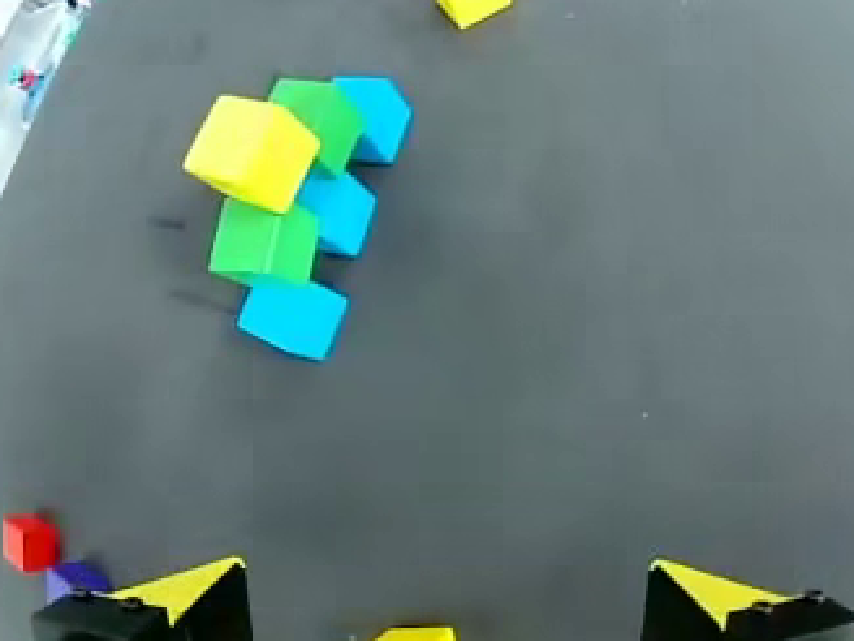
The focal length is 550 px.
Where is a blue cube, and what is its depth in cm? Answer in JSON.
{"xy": [295, 319], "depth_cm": 21.3}
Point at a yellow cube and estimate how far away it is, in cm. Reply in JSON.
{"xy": [253, 149], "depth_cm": 15.8}
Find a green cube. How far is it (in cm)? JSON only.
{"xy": [318, 102], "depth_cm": 18.8}
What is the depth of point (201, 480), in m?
0.255
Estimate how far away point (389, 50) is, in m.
0.252
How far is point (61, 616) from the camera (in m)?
0.063
